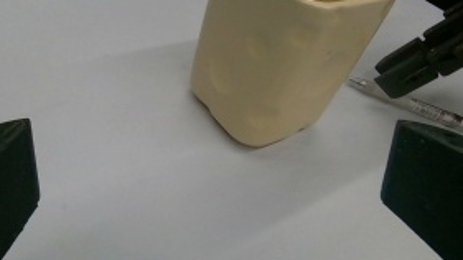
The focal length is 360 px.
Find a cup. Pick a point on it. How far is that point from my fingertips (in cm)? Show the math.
Where the fingertips would meet: at (218, 134), depth ≈ 11.2 cm
Cup: at (300, 2), depth ≈ 16.8 cm
Ahead = object depth − fingertip depth = 16.8 − 11.2 = 5.6 cm
Right of the fingertips ≈ 4.4 cm
Down from the fingertips ≈ -6.2 cm
Distance = √(ahead² + right² + down²) = √(5.6² + 4.4² + (-6.2)²) = 9.4 cm
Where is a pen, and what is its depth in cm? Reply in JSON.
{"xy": [452, 120], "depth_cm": 30.2}
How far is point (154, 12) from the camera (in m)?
0.349
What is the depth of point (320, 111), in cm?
25.0
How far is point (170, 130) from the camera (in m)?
0.245
